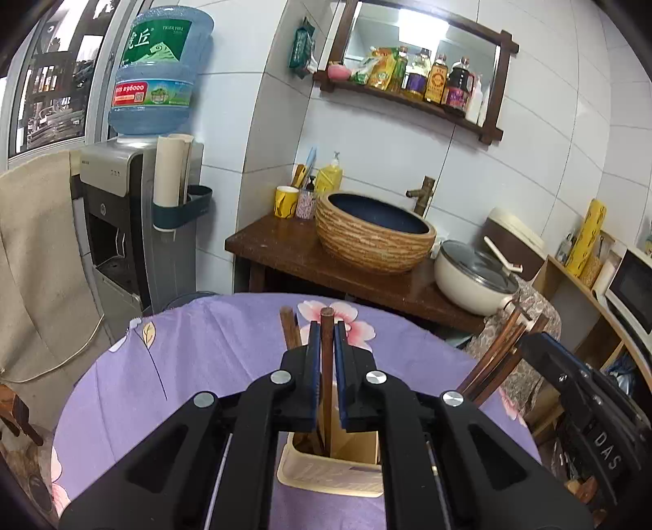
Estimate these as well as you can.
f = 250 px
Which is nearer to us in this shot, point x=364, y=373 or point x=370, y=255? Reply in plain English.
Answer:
It's point x=364, y=373.
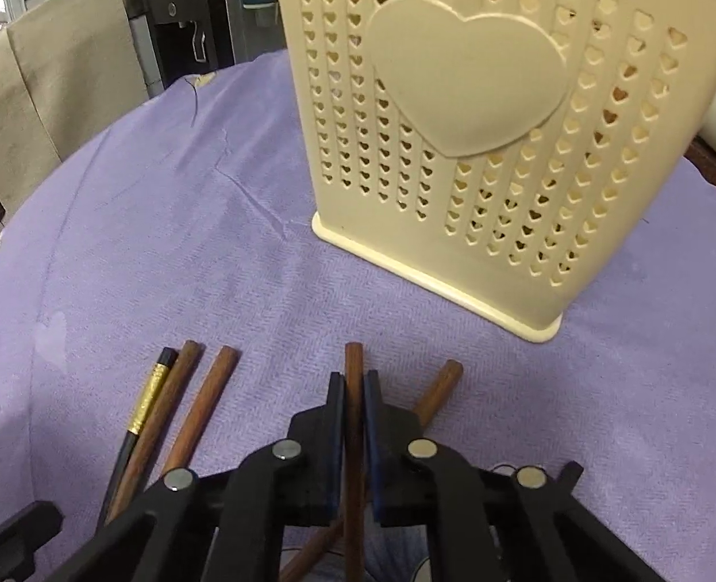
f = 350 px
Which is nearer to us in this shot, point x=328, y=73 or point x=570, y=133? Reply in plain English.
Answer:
It's point x=570, y=133.
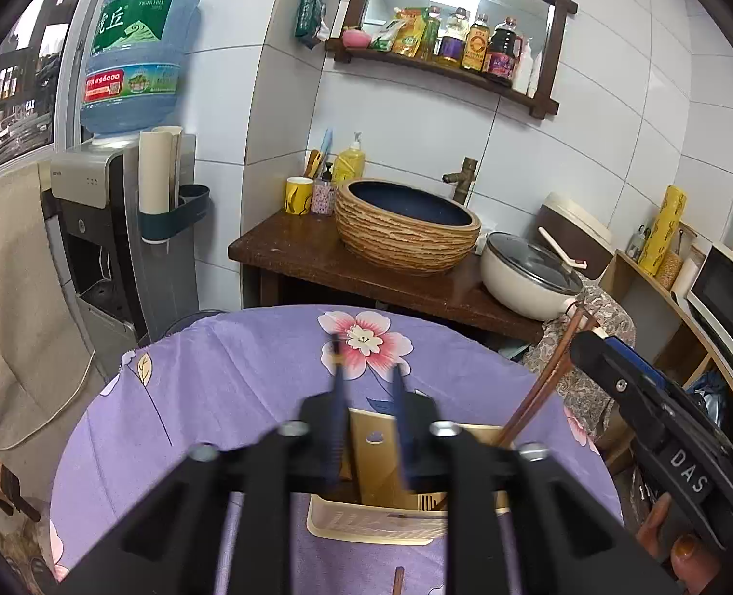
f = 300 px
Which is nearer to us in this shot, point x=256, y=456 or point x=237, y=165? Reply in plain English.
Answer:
It's point x=256, y=456.
